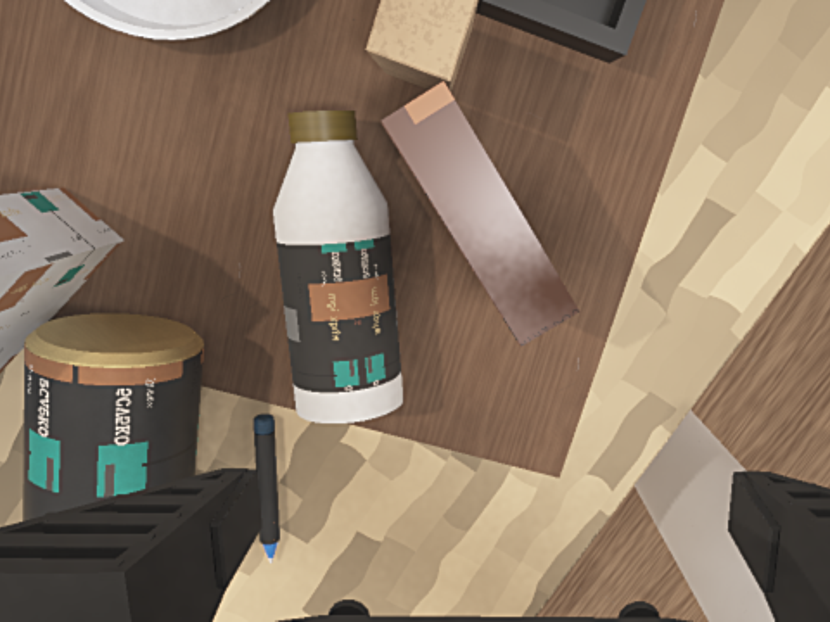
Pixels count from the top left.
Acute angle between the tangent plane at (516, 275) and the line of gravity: 90°
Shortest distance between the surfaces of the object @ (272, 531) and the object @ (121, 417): 3 cm
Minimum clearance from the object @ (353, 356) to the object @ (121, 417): 4 cm
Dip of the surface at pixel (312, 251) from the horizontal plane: 14°
